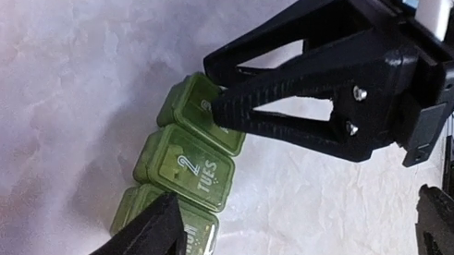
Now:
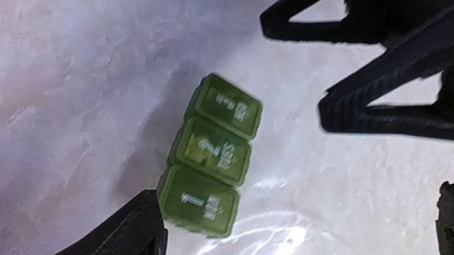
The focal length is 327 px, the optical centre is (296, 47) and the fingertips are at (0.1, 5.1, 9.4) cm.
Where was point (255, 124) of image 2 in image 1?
[240, 138]
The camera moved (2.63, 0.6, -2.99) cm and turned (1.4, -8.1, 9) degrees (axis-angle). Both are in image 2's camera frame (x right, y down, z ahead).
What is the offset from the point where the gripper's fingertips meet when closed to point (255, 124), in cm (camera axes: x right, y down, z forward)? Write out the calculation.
Match in image 1: (240, 138)
Lens distortion: small
Without the rotation = (240, 138) rotated by (-1.4, 8.1, -9) degrees = (302, 150)
Disparity in x = 302 − 255 = 47 px
Pixels from centre = 302 − 296 = 6 px
Depth = (focal length × move right − pixels from centre × move ahead) / disparity = (327 × 2.63 − 6 × (-2.99)) / 47 = (860.01 − (-17.94)) / 47 = 877.95 / 47 = 18.7 cm
Right of the camera = (x − centre x) × depth / focal length = (255 − 296) × 18.7 / 327 = -2.3 cm
Down from the camera = (y − centre y) × depth / focal length = (124 − 47) × 18.7 / 327 = 4.4 cm
Offset = (right, down, depth) − fingertips = (-2.3, 4.4, 18.7) − (0.1, 5.1, 9.4) = (-2.4, -0.7, 9.3) cm
Would closing now pinch that exact spot? no
